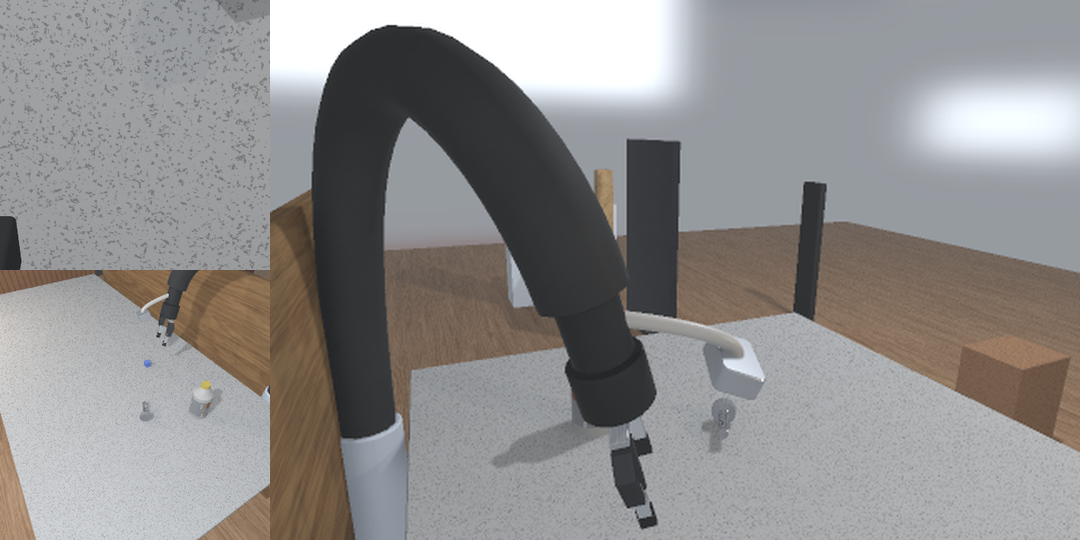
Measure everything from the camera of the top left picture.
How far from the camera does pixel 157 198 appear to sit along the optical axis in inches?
10.09

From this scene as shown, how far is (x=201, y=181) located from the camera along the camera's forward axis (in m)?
0.250

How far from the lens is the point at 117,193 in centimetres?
25.8

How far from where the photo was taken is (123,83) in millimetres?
238

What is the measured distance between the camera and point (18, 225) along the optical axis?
0.891ft

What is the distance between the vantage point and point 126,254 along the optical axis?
0.269 m

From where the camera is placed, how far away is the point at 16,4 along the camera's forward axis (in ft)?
0.761

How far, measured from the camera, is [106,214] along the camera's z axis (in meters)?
0.263

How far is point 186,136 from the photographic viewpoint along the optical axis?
9.58 inches
